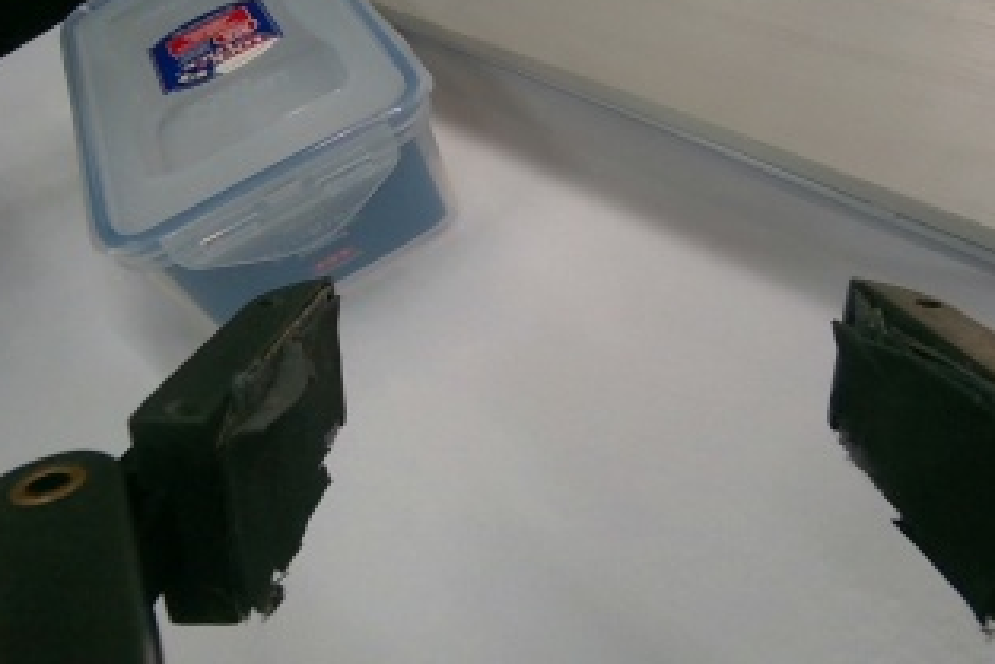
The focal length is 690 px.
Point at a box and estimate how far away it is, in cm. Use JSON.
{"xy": [252, 106], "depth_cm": 24.9}
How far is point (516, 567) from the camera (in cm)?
20.5
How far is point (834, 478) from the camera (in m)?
0.202
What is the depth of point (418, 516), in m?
0.220
